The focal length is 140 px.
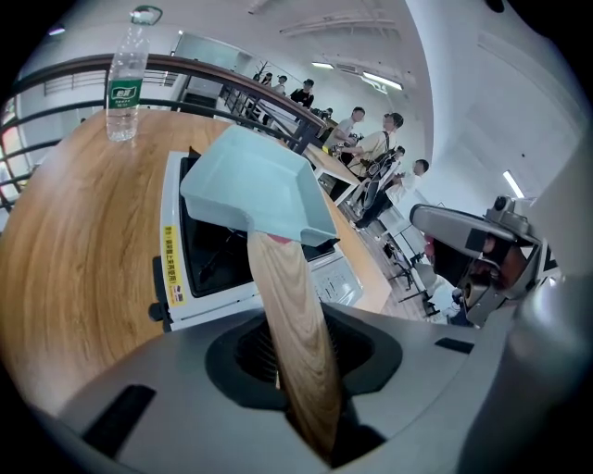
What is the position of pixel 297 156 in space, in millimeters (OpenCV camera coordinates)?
(2, -141, 231)

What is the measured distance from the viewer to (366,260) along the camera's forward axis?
46.3 cm

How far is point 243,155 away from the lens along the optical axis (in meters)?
0.191

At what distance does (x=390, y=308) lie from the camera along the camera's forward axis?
68.64 inches

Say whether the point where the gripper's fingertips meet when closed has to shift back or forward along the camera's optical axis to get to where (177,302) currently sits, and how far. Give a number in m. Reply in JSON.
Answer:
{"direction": "back", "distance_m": 0.024}

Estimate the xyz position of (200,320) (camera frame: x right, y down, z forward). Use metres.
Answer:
(-0.076, 0.068, 0.088)

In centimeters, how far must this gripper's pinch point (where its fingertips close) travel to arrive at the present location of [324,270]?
8.9

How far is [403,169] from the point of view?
120.17 inches

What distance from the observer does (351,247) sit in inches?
17.88

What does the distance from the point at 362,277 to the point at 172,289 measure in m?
0.434

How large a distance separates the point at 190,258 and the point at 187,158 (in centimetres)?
17.5

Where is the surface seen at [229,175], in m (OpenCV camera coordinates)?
(-0.083, -0.074, 0.155)

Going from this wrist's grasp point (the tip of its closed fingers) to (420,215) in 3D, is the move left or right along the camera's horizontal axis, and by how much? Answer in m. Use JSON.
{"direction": "right", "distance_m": 0.115}

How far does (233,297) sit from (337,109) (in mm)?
5999

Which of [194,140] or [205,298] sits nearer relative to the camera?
[205,298]

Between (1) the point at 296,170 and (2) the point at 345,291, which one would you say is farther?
(1) the point at 296,170

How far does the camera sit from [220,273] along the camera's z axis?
11.9cm

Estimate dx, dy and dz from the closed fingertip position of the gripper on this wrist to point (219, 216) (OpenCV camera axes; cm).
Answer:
(-8.1, -7.2, 1.0)

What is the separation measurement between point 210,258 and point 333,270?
6.39 inches

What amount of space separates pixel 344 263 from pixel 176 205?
0.254 m

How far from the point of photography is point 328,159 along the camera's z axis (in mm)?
1287

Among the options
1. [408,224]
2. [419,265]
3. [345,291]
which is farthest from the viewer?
[408,224]

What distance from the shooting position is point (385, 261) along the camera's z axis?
8.433ft

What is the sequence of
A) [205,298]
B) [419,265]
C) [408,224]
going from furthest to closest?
1. [408,224]
2. [419,265]
3. [205,298]

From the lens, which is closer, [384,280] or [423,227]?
[423,227]

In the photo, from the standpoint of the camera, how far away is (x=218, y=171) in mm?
145

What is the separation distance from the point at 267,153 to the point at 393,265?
3.381 meters
